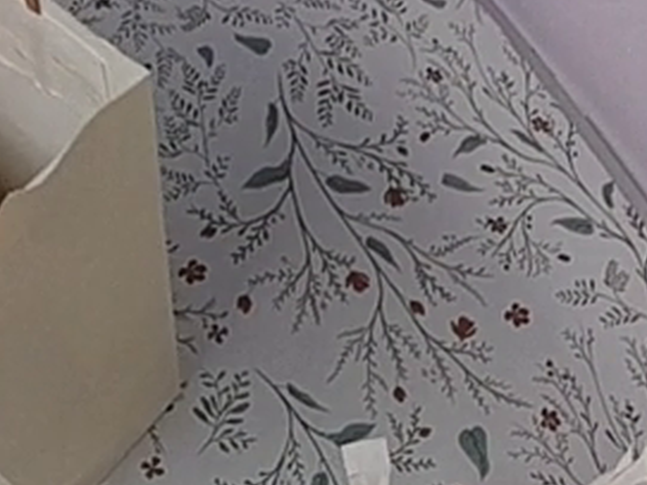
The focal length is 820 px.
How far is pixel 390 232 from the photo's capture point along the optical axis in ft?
1.792

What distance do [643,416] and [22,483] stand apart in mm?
380

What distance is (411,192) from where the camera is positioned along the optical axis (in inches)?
22.32

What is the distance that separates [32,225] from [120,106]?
0.044 meters

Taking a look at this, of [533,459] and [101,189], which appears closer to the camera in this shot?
[101,189]

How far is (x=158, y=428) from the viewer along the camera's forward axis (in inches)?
17.89

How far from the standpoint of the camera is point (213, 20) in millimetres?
635

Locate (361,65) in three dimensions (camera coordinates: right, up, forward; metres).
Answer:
(0.029, 0.138, 0.627)

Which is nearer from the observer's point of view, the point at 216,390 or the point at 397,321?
the point at 216,390

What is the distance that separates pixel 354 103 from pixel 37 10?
36.3 centimetres

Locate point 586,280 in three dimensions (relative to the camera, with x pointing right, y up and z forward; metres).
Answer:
(0.183, -0.026, 0.548)

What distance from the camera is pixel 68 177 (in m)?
0.232

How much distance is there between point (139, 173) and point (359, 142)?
1.087 ft

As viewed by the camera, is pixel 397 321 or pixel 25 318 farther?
pixel 397 321

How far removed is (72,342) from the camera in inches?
11.72

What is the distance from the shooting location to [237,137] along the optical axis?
0.574 metres

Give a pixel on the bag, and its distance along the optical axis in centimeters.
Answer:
(39, 314), 26.5 centimeters

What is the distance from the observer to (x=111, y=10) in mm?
628
